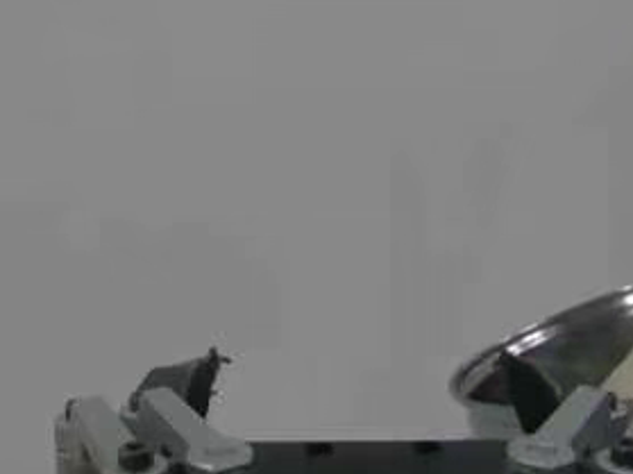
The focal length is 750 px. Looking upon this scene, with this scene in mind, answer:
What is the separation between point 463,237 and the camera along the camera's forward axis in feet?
2.208

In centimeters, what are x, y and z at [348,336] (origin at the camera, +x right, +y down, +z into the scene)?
(2.7, 8.5, 64.7)

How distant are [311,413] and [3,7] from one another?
0.422 metres

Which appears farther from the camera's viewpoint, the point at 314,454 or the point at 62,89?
the point at 62,89

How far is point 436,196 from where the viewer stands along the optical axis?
67.0 centimetres

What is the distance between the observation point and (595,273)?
697 mm

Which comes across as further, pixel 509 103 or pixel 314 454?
pixel 509 103

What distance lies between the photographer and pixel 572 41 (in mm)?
708

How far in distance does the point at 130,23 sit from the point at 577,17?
0.421 metres

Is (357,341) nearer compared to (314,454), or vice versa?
(314,454)

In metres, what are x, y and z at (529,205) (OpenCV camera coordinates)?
(0.197, -0.030, 0.688)

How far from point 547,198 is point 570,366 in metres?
0.279

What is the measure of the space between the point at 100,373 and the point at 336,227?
0.749ft

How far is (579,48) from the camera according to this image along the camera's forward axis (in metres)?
0.710

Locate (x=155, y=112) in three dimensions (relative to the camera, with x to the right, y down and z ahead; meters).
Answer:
(-0.135, -0.105, 0.623)

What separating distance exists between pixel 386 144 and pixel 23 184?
308mm

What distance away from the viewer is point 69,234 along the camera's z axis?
606 mm

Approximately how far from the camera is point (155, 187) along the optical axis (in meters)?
0.620

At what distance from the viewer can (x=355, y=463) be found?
0.558 ft

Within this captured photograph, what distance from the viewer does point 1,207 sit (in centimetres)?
59.7

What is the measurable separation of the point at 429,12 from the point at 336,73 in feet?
0.356
